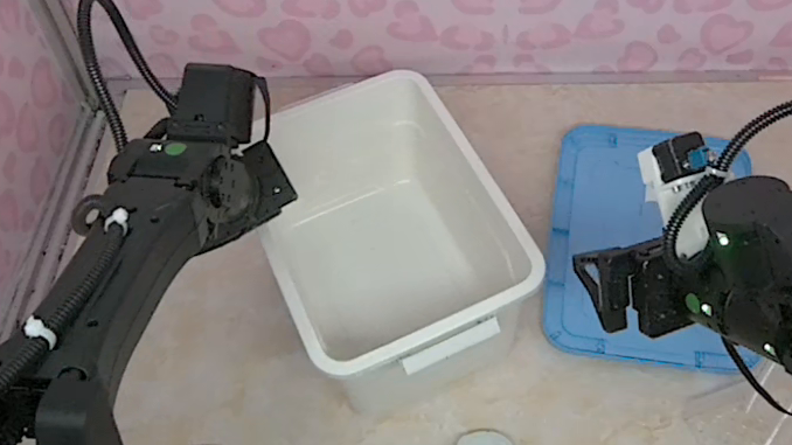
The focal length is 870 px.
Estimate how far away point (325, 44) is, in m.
1.223
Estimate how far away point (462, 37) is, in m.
1.214
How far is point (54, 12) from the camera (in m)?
1.139
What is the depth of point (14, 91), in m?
1.095
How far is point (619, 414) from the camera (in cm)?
92.4
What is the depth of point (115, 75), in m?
1.263
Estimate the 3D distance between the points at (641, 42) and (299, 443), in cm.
70.1
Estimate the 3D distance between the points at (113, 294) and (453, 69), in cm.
79.1
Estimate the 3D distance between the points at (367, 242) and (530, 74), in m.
0.373
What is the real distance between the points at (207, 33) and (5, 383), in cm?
82.0
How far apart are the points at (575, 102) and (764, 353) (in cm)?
66.8
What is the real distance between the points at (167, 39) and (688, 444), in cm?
85.1
